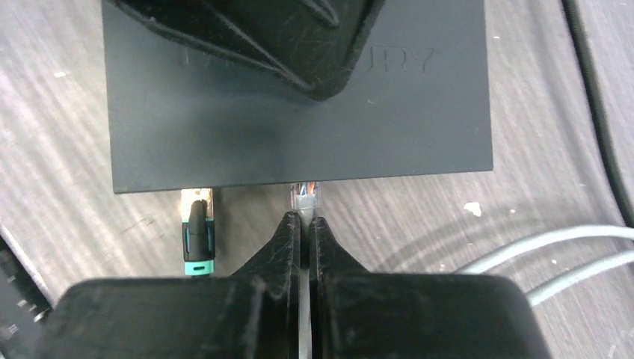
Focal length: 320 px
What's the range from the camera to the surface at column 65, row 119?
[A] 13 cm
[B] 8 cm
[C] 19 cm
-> [A] 13 cm
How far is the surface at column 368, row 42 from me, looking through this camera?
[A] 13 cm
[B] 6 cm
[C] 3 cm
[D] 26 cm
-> [A] 13 cm
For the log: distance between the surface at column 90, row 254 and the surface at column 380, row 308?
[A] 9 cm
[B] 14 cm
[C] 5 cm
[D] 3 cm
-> [B] 14 cm
